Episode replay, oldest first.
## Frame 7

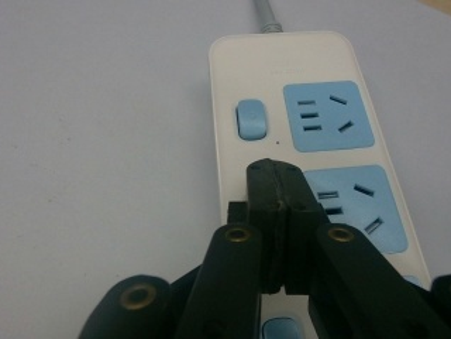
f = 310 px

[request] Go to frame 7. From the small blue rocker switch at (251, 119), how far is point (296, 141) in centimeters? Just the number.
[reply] 2.1
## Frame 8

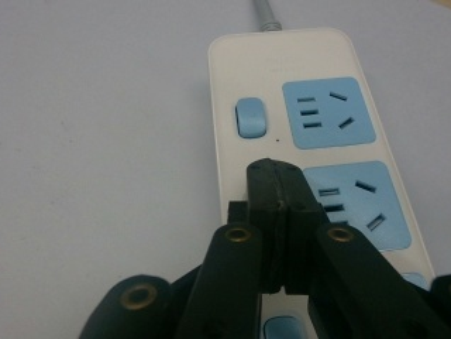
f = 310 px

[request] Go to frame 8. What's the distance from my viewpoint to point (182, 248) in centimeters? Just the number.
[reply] 13.5
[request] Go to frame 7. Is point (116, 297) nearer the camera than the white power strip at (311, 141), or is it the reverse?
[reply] point (116, 297)
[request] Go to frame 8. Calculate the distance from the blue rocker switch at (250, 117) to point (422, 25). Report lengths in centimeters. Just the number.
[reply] 15.0
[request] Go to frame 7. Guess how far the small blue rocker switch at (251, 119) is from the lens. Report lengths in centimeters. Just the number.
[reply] 12.6
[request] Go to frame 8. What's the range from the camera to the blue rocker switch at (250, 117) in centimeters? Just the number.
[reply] 12.5
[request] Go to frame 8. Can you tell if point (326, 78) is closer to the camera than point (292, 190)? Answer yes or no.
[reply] No.
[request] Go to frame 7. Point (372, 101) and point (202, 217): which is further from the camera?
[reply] point (372, 101)
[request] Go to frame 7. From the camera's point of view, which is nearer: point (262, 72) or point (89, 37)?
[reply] point (262, 72)
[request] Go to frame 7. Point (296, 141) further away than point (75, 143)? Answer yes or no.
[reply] No.
